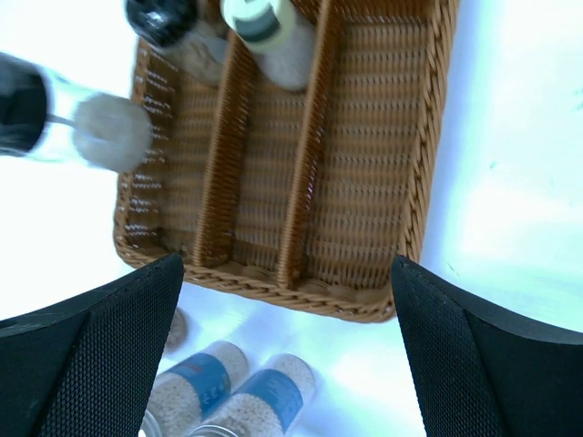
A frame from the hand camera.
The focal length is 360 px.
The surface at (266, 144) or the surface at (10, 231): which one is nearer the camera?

The surface at (266, 144) sits closer.

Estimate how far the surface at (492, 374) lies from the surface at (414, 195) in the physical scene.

Looks like 214 millimeters.

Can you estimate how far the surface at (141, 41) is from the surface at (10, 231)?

Close to 343 millimeters.

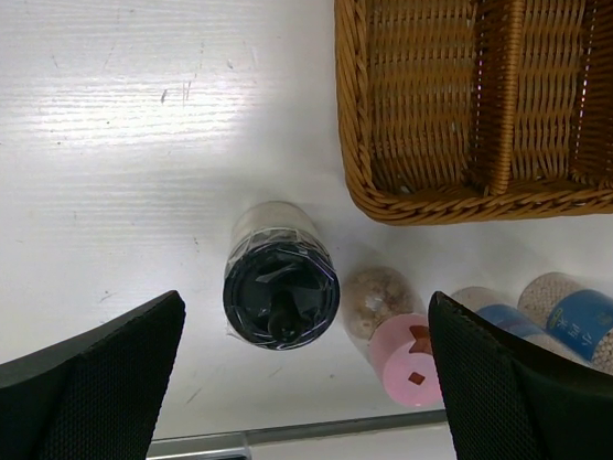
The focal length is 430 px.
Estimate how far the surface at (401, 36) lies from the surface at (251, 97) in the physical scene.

Looks like 111 millimeters.

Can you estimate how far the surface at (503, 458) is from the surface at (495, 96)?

Close to 250 millimeters.

